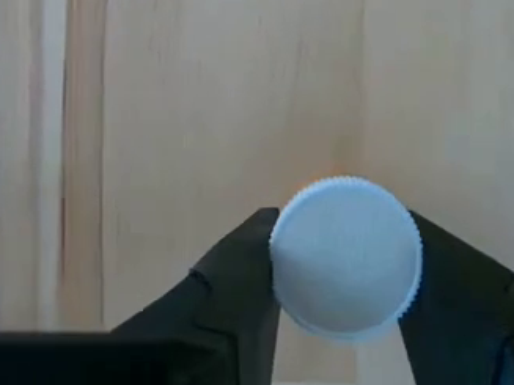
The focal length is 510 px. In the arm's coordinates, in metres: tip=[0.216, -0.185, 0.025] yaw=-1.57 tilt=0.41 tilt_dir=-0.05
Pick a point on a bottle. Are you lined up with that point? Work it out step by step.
Bottle: pixel (345, 256)
Where the gripper would land: (344, 234)
Error right in the picture ≈ -0.003 m
Error up in the picture ≈ 0.000 m
Picture right, in the arm's axes = (cos(yaw), sin(yaw)) = (cos(-1.57), sin(-1.57)) = (0.001, -1.000)
Picture up, in the arm's axes = (-sin(yaw), cos(yaw)) = (1.000, 0.001)
Move = error right × picture right + error up × picture up = -0.003 × (0.001, -1.000) + 0.000 × (1.000, 0.001) = (0.000, 0.003) m
Target = tip + move = (0.216, -0.185) + (0.000, 0.003) = (0.216, -0.182) m
Distance to move = √(0.000² + 0.003²) = 0.003 m
Lined up (within 0.02 m)? 0.003 < 0.02, so yes
